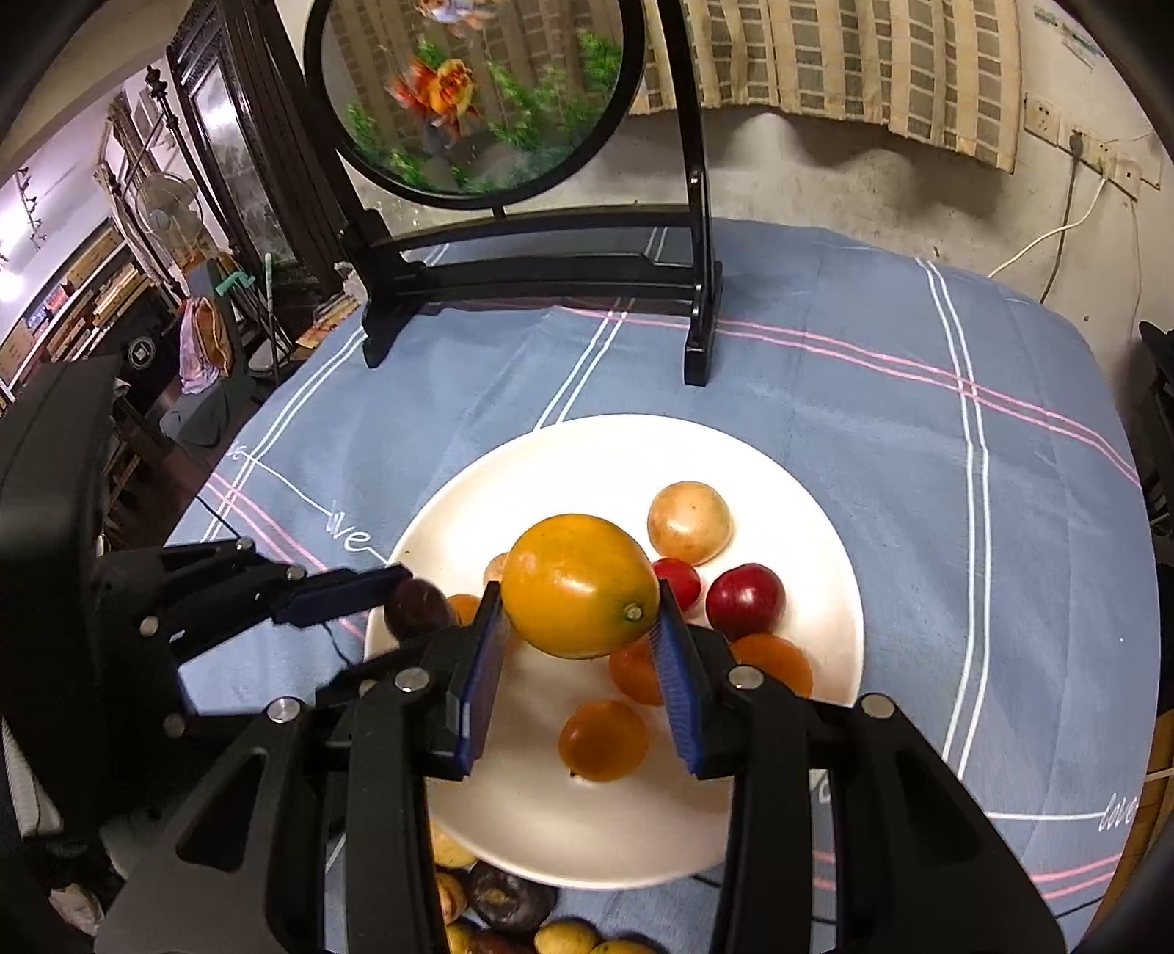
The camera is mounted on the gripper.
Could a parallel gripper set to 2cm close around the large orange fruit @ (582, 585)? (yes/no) no
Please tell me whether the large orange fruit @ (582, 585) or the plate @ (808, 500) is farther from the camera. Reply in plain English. Comparing the large orange fruit @ (582, 585) with the plate @ (808, 500), the object at greater depth is the plate.
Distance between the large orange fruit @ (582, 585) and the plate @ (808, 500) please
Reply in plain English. The distance of the large orange fruit @ (582, 585) from the plate @ (808, 500) is about 6.6in.
